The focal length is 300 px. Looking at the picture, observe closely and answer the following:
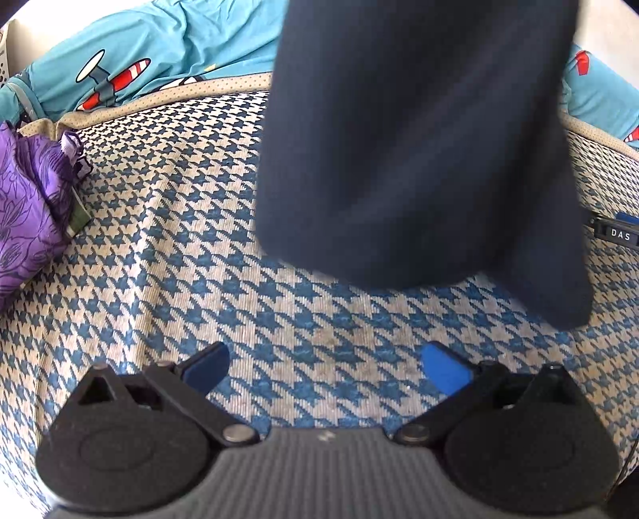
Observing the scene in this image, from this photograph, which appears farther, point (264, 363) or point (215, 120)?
point (215, 120)

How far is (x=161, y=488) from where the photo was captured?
0.125ft

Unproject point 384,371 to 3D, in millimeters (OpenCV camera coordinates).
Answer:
(35, 57, 168)

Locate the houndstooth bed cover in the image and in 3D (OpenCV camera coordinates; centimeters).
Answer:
(180, 240), at (-11.5, -2.8, 21.4)

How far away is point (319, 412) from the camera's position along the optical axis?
154 mm

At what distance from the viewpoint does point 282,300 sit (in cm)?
19.1

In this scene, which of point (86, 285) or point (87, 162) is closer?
point (86, 285)

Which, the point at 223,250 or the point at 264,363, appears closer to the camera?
the point at 264,363

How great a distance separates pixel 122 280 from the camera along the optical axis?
0.633 ft

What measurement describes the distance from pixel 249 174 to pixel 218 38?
258 mm

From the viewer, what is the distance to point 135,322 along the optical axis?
16.9 cm

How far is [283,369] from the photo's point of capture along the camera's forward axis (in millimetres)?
167

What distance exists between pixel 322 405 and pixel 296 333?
1.87 inches

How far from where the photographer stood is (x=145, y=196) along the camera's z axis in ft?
0.776

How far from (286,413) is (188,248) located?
0.140 metres

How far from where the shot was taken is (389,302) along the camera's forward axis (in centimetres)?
19.3

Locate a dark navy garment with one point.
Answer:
(419, 152)

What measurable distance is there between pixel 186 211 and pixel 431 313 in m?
0.209

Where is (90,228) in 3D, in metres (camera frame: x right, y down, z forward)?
(-0.228, -0.045, 0.218)

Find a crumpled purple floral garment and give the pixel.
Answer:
[28, 208]
